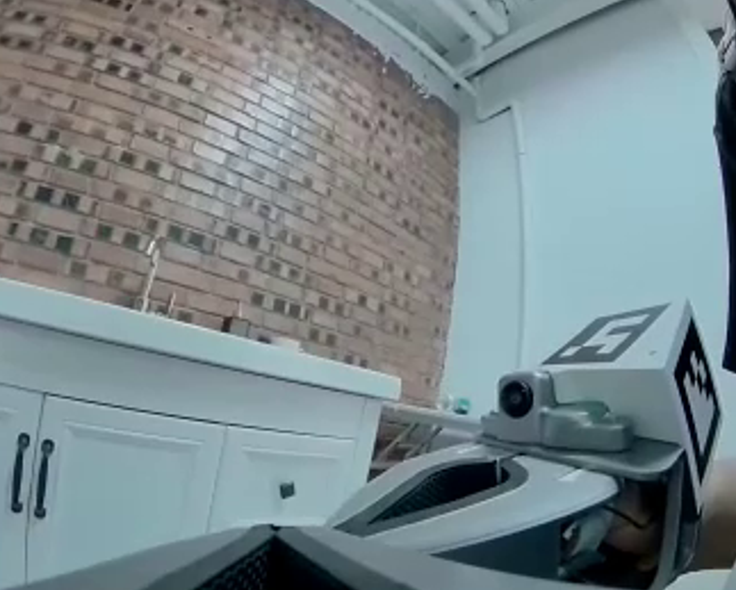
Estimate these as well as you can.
Prompt: Check which of the chrome tap at column 151, row 272 and the slim black bar handles at column 42, row 479 is farther from the camera.
Response: chrome tap

Prompt: Give me the range from the camera to the spot at pixel column 561, row 429. Report lengths in centimetres. Number only.
Response: 14.0

Prompt: Estimate, in the real 3D scene, the distance from the chrome tap at column 151, row 272 to the spot at pixel column 399, row 265. Report lengths in centimetres. Number only.
Response: 106.2

